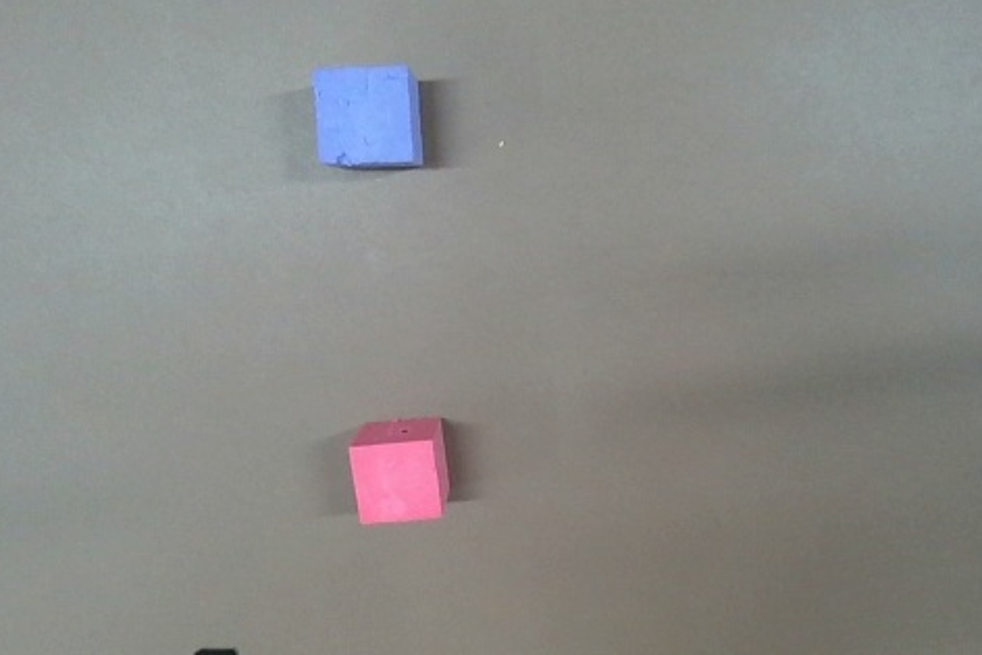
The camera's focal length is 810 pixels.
### need width of the pinkish-red cube at pixel (400, 470)
About 6.8 cm across.

### Tell me the distance from the camera to the pinkish-red cube at pixel (400, 470).
The camera is 57.0 cm from the pinkish-red cube at pixel (400, 470).

### How far is the purple cube at pixel (369, 115) from where the picture was taken?
About 51.3 cm from the camera.

